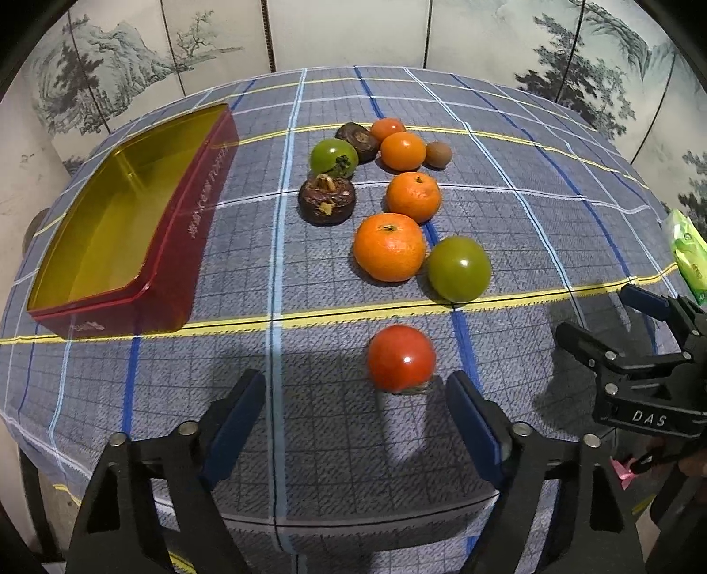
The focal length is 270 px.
Q: Pixel [385, 266] — depth? Answer in a sentence.
A: The depth is 13.9cm.
Q: depth check: pixel [563, 329] vs pixel [400, 165], which is farther
Answer in a sentence.
A: Pixel [400, 165] is the more distant one.
Q: What's the camera's distance to pixel [149, 293]? Tell me briefly.
A: About 11.1cm.
Q: In three-dimensional space, how far apart are pixel [385, 266] and pixel [386, 151]? Answer in a sentence.
A: They're about 11.6cm apart.
Q: Say the depth of pixel [369, 438]. Answer in a sentence.
A: That's 11.6cm.
Q: Which lies at a shorter distance from the camera: pixel [386, 151] or pixel [271, 492]? Answer in a sentence.
A: Pixel [271, 492] is closer to the camera.
